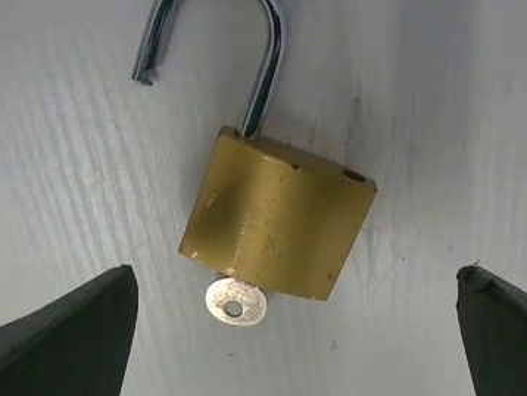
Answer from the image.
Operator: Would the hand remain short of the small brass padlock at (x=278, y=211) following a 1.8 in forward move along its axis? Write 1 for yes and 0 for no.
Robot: 0
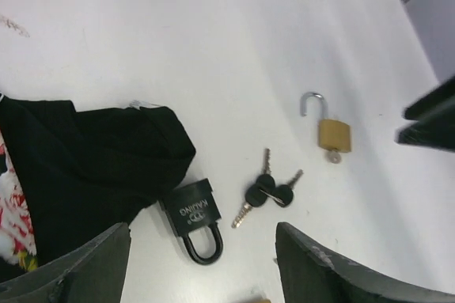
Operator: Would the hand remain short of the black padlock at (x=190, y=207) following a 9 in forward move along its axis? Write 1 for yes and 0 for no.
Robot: 0
